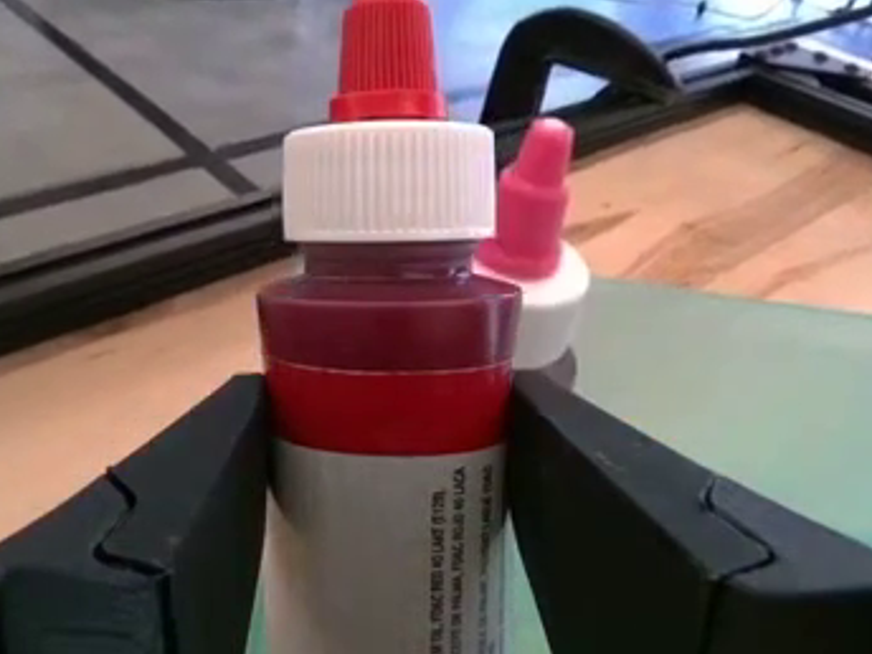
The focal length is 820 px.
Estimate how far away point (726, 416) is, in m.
0.215
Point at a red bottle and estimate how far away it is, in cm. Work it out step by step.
Position in the image: (389, 328)
Edges: (262, 324), (515, 324)
Size in pixels = 515 - 262 = 253 px
Physical size ≈ 3.0 cm
Depth = focal length × physical size / size in pixels = 820 × 3.0 / 253 = 9.7 cm
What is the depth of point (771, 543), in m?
0.062
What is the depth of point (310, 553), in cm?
9.5
